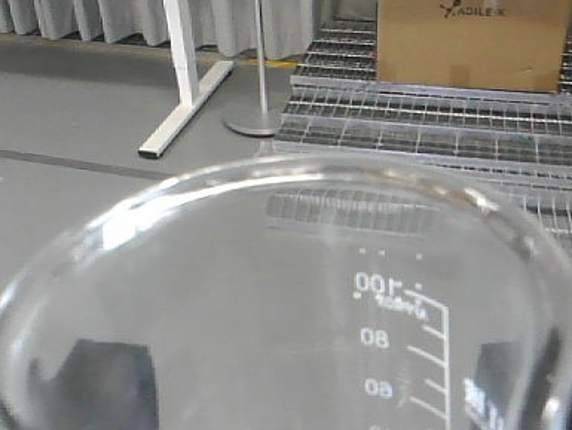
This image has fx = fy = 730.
<question>How far away from the viewer does the point at 535,185 sit (centimetres)?</question>
<answer>About 184 cm from the camera.</answer>
<question>Which one is closer to the lens, the point at 119,252 or the point at 394,100, in this image?</question>
<answer>The nearer one is the point at 119,252.</answer>
<question>Can you measure the point at 425,351 to the point at 119,252 (centimetres)?</question>
<answer>Best guess: 6 cm.</answer>
<question>Not the pixel distance, the real one: how far is the point at 535,185 from the point at 394,100 (centimetres)?</question>
<answer>47 cm or so.</answer>
<question>depth of the point at 27,258
(Unit: centimetres)</question>
<answer>Looks like 183 cm.</answer>
<question>For the point at 260,174 and the point at 228,42, whose distance to the camera is larger?</question>
<answer>I'd go with the point at 228,42.</answer>
<question>What is the distance between the camera and the point at 425,351 (centimetres)?</question>
<answer>Looks like 13 cm.</answer>
